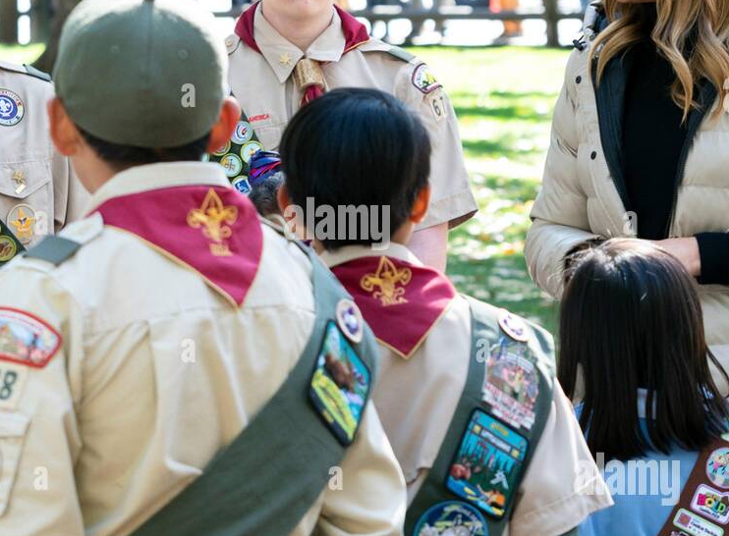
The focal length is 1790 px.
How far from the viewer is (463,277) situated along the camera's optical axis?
10.0 m

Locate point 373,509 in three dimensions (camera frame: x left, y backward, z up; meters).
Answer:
(-0.01, -2.59, -0.35)

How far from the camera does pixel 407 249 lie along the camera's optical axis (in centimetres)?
287

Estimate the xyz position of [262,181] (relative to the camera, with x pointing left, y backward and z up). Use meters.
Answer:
(0.20, -3.55, 0.17)

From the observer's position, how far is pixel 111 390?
242cm

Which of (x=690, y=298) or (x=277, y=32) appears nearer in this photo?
(x=690, y=298)

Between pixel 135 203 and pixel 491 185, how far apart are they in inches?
386

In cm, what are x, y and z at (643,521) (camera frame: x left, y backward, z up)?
(-50, -319, -45)

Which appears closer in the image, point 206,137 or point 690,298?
point 206,137

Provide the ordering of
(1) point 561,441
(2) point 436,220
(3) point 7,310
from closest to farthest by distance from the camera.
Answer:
(3) point 7,310 → (1) point 561,441 → (2) point 436,220

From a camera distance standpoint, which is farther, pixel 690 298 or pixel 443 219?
pixel 443 219

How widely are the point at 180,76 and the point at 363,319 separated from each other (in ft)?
1.49

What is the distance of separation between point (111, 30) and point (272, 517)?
0.71 metres

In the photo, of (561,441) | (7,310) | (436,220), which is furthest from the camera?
(436,220)

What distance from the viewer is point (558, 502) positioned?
285 cm

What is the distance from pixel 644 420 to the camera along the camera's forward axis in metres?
3.21

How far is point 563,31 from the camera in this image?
67.6 ft

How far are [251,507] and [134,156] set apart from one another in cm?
53

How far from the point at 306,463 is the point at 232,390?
0.16 m

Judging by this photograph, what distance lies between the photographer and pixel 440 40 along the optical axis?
20691mm

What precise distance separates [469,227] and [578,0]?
9597 mm

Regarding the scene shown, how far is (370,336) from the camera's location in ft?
8.66

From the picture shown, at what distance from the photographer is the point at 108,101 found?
98.4 inches
